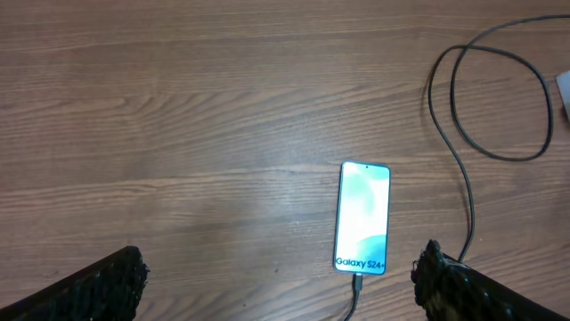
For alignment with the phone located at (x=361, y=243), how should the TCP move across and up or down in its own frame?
Right 108 mm, down 217 mm.
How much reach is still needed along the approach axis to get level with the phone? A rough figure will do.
250 mm.
